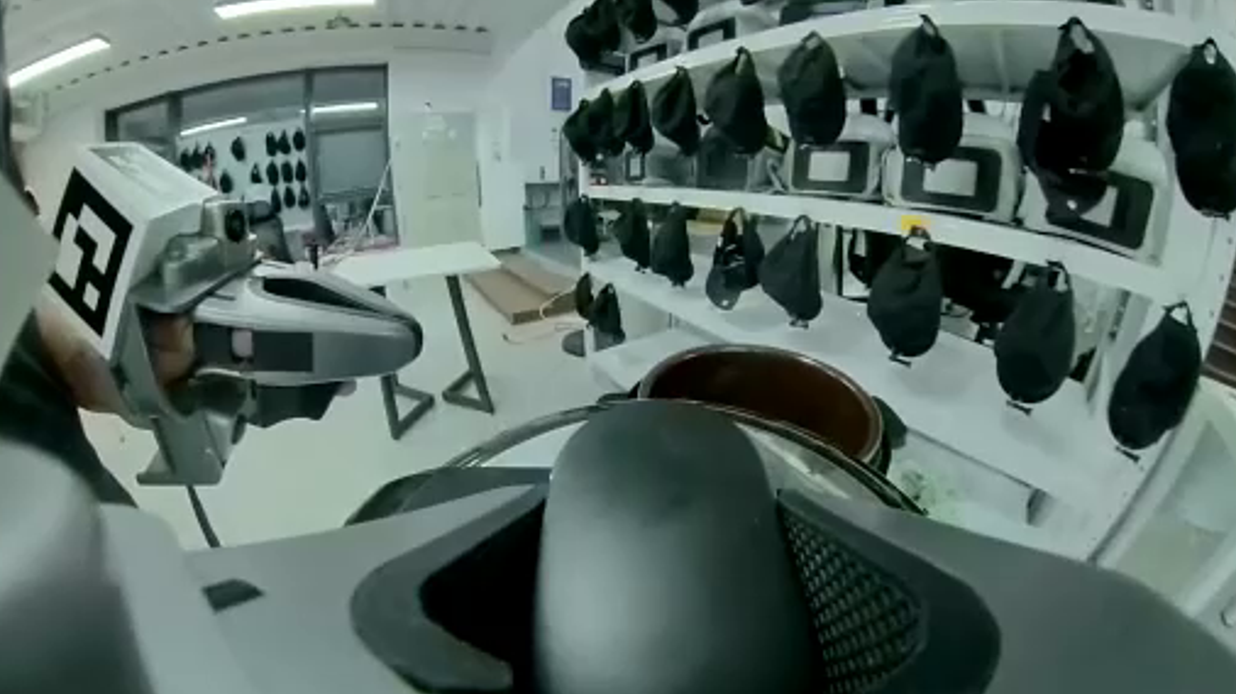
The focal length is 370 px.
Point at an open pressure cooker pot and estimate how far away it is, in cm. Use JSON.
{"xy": [765, 387], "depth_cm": 42.0}
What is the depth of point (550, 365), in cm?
216.4
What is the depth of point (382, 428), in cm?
149.9
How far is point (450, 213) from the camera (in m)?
3.703
